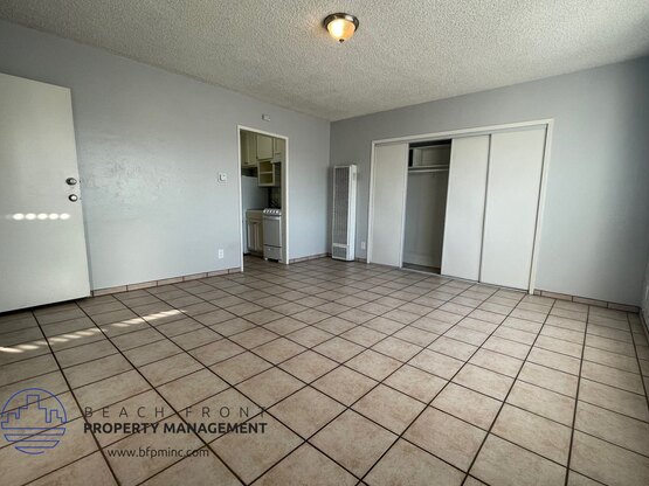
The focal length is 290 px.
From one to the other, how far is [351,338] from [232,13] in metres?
2.80

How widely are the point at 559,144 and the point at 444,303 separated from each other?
2.25 meters

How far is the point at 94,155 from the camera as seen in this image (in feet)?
10.6

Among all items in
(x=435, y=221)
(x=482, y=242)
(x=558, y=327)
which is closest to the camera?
(x=558, y=327)

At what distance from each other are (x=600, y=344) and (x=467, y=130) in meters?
2.88

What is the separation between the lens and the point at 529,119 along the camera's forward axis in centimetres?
339

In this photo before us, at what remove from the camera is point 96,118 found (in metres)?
3.22

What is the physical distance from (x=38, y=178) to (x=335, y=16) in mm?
2997

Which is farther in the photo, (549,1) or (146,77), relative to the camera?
(146,77)

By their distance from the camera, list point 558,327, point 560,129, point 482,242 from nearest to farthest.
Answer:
point 558,327 < point 560,129 < point 482,242

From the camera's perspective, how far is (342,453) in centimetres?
130

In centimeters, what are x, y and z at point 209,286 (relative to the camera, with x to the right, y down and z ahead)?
(-143, 56, 384)

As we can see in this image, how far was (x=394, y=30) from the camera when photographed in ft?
8.32

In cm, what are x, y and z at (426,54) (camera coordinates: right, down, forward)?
(103, -189, 289)

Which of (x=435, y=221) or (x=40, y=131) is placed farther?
(x=435, y=221)

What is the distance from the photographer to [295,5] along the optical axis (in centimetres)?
227

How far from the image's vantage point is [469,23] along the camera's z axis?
2353mm

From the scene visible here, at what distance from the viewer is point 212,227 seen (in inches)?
168

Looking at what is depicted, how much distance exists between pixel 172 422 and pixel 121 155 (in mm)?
3019

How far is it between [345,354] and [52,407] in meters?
1.66

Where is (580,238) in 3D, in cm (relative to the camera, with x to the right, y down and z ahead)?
(290, -4, 314)

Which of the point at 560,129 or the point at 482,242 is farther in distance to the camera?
the point at 482,242

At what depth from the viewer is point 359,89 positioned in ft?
12.9
